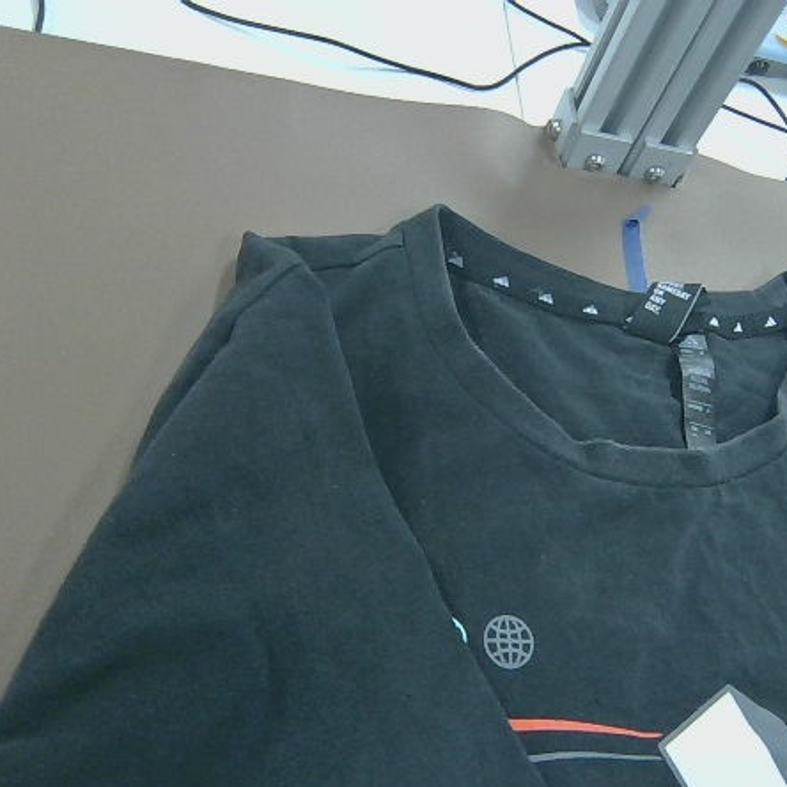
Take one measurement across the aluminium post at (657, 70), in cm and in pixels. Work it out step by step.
Actual span ≈ 6.5 cm
Endpoints: (597, 34), (718, 108)
Span in the image = √((718 - 597)² + (108 - 34)²) = 142 px
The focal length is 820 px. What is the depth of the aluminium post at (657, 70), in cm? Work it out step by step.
Distance from the camera = focal length · actual span / span in the image = 820 · 6.5 / 142 = 37.5 cm
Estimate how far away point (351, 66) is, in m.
0.566
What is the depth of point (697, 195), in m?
0.424
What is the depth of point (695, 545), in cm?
31.3
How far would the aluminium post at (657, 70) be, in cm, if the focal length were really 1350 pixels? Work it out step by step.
Distance from the camera = focal length · actual span / span in the image = 1350 · 6.5 / 142 = 61.8 cm
